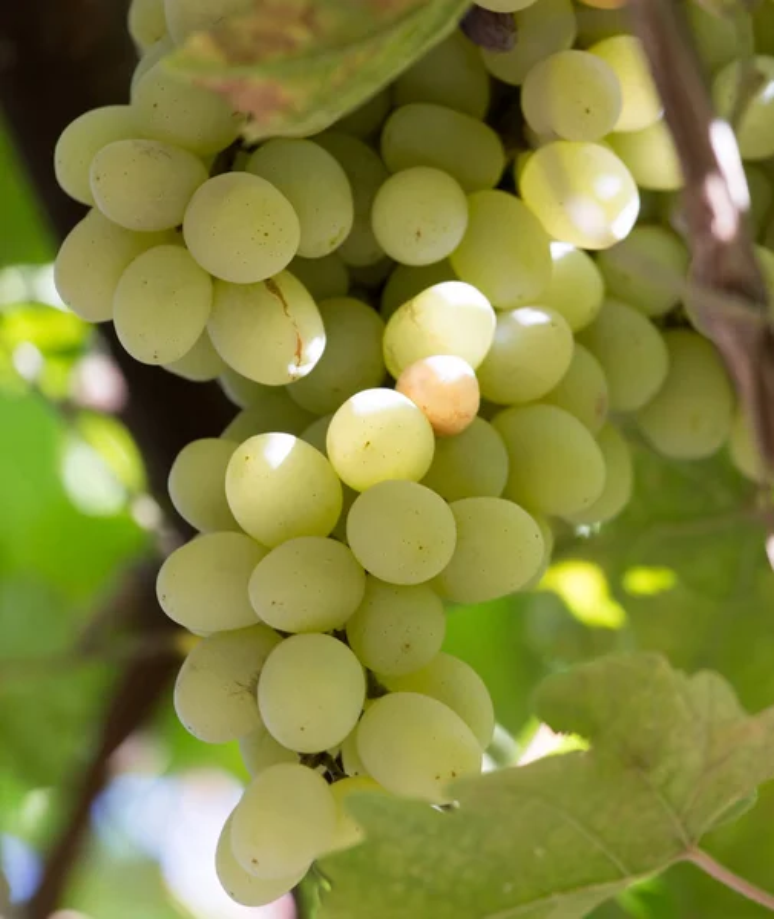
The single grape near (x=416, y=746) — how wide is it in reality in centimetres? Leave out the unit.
2.0
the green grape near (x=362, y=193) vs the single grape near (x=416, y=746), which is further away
green grape
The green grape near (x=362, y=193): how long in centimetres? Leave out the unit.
2.3
